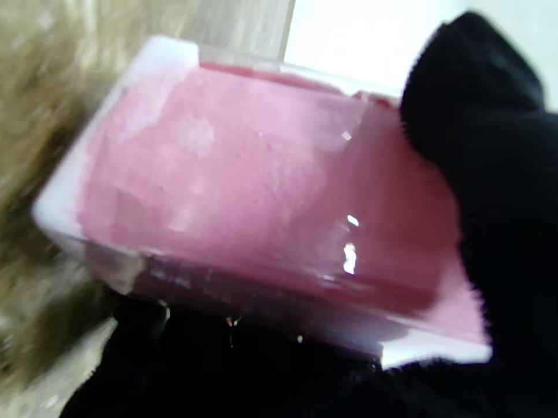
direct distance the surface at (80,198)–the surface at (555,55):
642 mm
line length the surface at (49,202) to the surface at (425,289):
79 mm
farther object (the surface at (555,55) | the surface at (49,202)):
The surface at (555,55)
